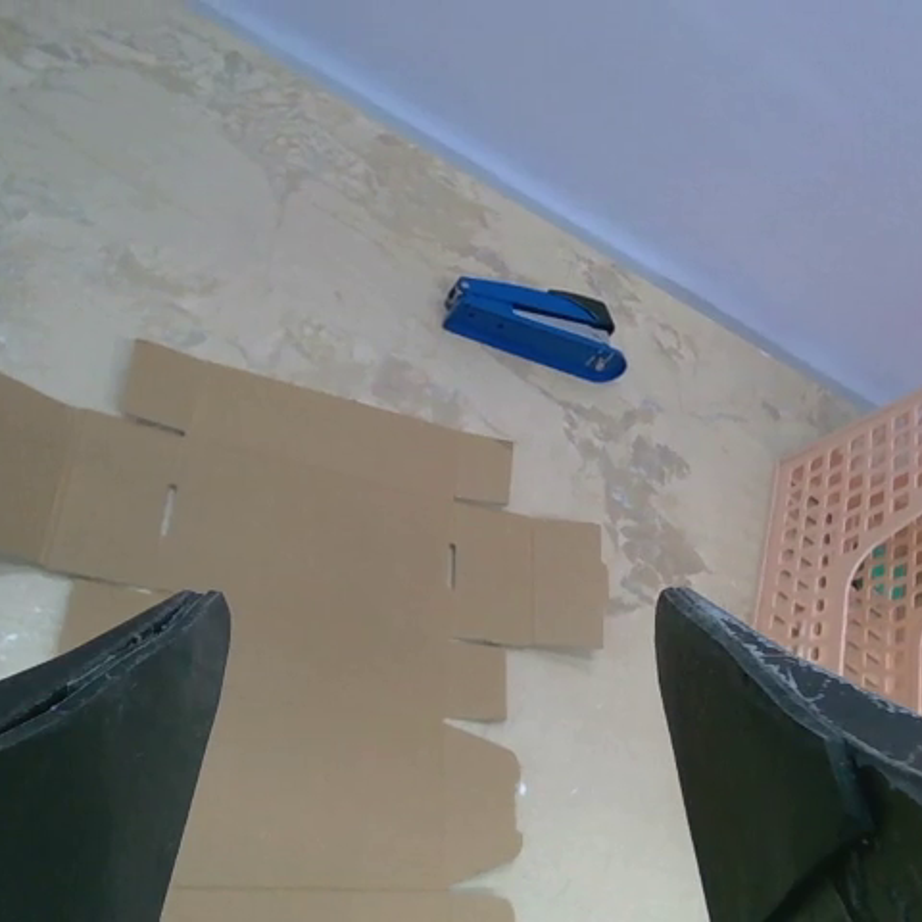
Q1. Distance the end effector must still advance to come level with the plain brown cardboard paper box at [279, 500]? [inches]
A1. 9.2 in

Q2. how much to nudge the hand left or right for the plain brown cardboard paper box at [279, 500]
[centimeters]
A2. left 11.1 cm

